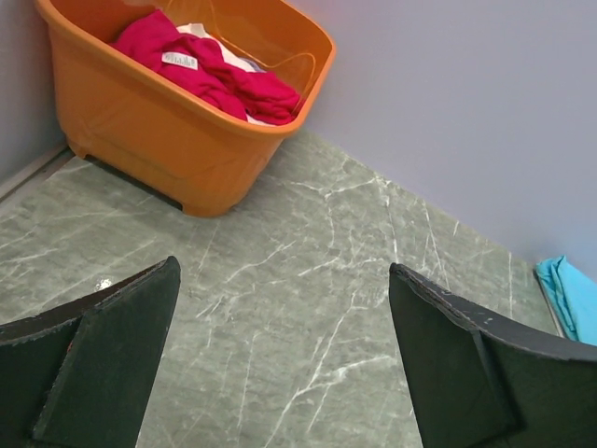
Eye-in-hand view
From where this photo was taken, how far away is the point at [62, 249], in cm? 36.0
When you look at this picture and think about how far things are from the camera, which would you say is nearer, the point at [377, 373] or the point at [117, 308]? point at [117, 308]
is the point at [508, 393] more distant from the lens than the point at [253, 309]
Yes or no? No.
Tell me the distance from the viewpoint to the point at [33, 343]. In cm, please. 6.9
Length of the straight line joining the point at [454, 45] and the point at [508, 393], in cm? 63.5
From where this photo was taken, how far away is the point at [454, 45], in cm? 57.2
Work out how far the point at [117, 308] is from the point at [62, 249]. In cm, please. 31.9
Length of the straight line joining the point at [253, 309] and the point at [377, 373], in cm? 17.3
